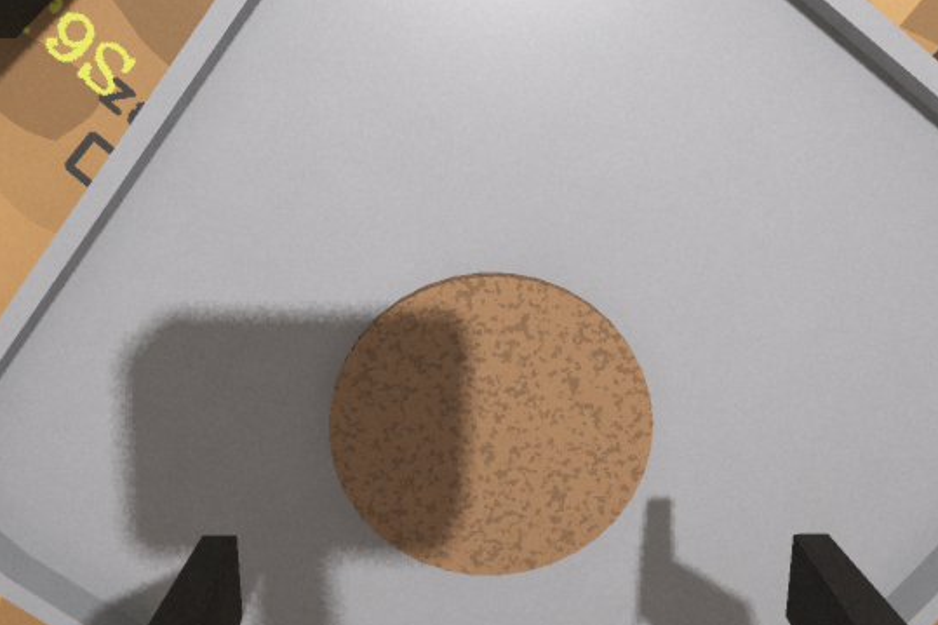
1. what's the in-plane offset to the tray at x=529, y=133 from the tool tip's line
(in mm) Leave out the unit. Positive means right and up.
[9, 65]
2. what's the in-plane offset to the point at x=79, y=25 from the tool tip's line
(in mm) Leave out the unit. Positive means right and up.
[-102, 92]
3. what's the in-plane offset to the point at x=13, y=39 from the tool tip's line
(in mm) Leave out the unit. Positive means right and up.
[-119, 88]
